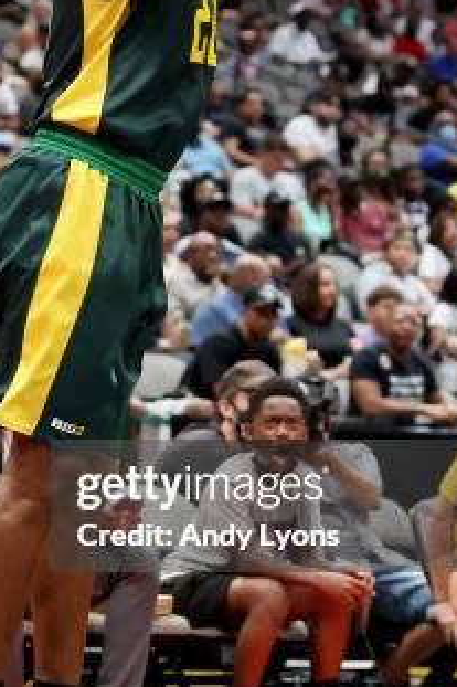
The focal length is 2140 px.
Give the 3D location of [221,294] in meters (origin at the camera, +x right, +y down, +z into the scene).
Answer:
(-0.04, -0.26, 11.39)

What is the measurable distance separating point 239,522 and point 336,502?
57 centimetres

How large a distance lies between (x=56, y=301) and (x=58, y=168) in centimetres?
28

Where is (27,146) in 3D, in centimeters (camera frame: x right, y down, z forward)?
(-42, -41, 442)

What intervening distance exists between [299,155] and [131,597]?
9.92m

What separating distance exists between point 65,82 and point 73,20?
13 centimetres

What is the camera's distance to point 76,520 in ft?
15.9

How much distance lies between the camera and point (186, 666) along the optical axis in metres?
7.94

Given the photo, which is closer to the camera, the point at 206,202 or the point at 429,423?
the point at 429,423

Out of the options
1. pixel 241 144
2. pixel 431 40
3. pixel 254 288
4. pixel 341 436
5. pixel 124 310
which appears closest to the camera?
pixel 124 310

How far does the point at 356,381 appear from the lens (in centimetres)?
1102

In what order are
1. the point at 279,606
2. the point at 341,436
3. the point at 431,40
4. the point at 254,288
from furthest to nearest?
the point at 431,40 > the point at 254,288 > the point at 341,436 > the point at 279,606

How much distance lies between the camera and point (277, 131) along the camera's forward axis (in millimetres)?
17340

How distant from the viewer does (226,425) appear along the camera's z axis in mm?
8142

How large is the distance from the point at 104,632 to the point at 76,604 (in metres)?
2.90

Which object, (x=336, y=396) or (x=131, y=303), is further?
(x=336, y=396)

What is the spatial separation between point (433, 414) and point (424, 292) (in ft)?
9.77

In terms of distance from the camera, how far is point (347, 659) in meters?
8.41

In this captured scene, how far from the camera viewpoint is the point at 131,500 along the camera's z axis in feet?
21.4

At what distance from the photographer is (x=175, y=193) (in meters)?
14.5

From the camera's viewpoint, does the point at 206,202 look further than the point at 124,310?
Yes

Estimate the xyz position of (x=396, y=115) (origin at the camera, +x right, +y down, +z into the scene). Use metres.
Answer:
(1.58, -2.15, 20.20)

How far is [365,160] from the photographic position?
16.4 metres
